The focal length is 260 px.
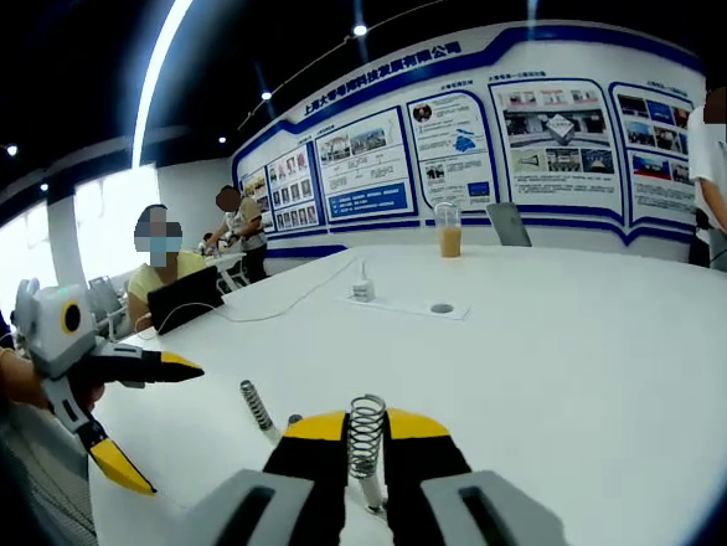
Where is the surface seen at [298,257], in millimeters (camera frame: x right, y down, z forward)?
(-949, -231, 3725)

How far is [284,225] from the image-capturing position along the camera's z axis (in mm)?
3680

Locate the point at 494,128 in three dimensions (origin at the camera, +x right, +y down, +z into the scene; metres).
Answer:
(0.999, -1.137, 1.612)

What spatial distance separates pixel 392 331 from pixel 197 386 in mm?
312

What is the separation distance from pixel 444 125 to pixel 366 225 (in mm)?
1312

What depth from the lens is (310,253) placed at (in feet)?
11.508

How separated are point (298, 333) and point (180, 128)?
4.500 meters

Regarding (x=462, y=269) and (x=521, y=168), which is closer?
(x=462, y=269)

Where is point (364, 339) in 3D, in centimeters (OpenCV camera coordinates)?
(0.1, 10.0, 38.5)

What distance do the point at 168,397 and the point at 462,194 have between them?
2.201 meters

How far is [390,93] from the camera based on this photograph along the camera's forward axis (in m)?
2.041

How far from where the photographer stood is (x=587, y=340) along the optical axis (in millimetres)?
249

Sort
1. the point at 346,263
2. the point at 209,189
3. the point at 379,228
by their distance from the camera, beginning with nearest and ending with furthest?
the point at 346,263 < the point at 379,228 < the point at 209,189

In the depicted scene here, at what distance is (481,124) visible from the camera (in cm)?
166.2

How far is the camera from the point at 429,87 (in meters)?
1.796

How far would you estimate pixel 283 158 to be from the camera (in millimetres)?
3255

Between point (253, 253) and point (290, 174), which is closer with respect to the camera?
point (253, 253)

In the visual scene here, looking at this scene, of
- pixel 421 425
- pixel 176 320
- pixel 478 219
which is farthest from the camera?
pixel 478 219

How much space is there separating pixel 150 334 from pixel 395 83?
8.461 ft

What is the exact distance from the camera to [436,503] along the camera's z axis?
0.044 m

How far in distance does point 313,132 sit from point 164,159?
118.06 inches

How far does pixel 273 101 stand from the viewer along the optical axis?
302.0 centimetres

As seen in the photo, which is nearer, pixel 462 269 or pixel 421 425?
pixel 421 425
